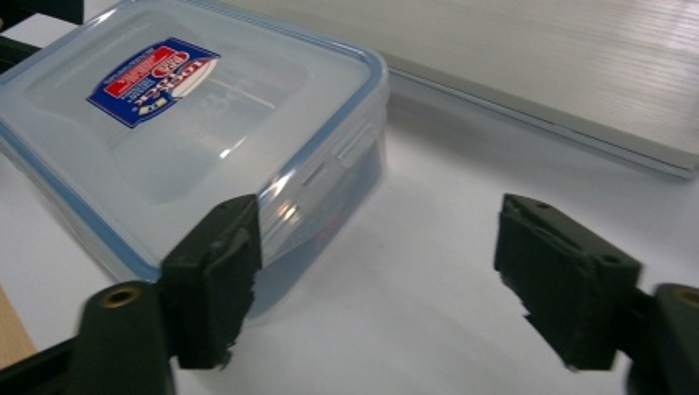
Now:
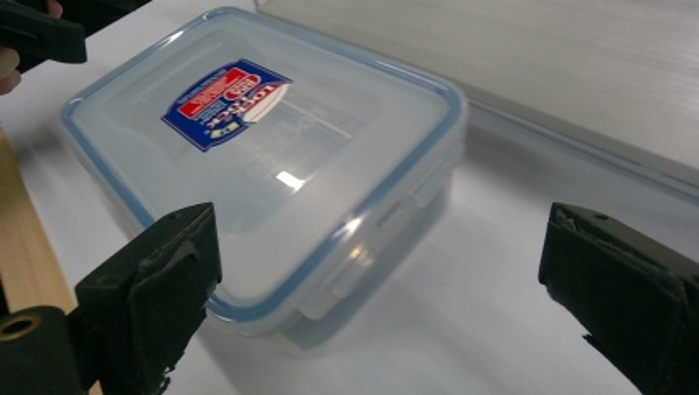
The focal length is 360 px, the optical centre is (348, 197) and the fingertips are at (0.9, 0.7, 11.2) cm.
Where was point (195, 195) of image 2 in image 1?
[124, 170]
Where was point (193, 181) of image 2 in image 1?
[121, 158]
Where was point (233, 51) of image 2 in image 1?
[161, 30]
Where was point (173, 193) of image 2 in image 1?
[101, 170]
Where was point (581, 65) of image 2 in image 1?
[501, 35]
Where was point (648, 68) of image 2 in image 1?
[560, 36]
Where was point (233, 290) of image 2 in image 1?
[158, 253]
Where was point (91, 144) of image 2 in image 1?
[11, 129]
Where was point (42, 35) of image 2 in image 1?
out of view
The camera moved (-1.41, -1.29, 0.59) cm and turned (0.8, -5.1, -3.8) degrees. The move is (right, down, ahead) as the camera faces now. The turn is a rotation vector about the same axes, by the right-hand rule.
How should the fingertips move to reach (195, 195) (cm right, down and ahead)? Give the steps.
In image 1: (124, 170)
Lens distortion: small
Corrected for the turn = (124, 170) rotated by (-0.8, 5.1, 3.8) degrees = (168, 163)
Shift in y = 163 - 195 = -32 px
Pixels from centre = 163 - 197 = -34 px
Depth = (focal length * move down - pixels from centre * move ahead) / shift = (360 * (-1.29) - (-34) * 0.59) / (-32) = (-464.4 - (-20.06)) / (-32) = -444.34 / (-32) = 13.9 cm
Right of the camera = (x - centre x) * depth / focal length = (195 - 348) * 13.9 / 360 = -5.9 cm
Down from the camera = (y - centre y) * depth / focal length = (195 - 197) * 13.9 / 360 = -0.1 cm
From the fingertips = (right, down, depth) - fingertips = (-5.9, -0.1, 13.9) - (0.9, 0.7, 11.2) = (-6.8, -0.8, 2.7) cm
Would the fingertips close on that exact spot? no
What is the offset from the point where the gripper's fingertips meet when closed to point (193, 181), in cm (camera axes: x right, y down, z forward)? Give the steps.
In image 1: (121, 158)
Lens distortion: small
Corrected for the turn = (121, 158) rotated by (-0.8, 5.1, 3.8) degrees = (167, 152)
Shift in y = 152 - 181 = -29 px
Pixels from centre = 152 - 197 = -45 px
Depth = (focal length * move down - pixels from centre * move ahead) / shift = (360 * (-1.29) - (-45) * 0.59) / (-29) = (-464.4 - (-26.55)) / (-29) = -437.85 / (-29) = 15.1 cm
Right of the camera = (x - centre x) * depth / focal length = (193 - 348) * 15.1 / 360 = -6.5 cm
Down from the camera = (y - centre y) * depth / focal length = (181 - 197) * 15.1 / 360 = -0.7 cm
From the fingertips = (right, down, depth) - fingertips = (-6.5, -0.7, 15.1) - (0.9, 0.7, 11.2) = (-7.4, -1.4, 3.9) cm
Would the fingertips close on that exact spot? no
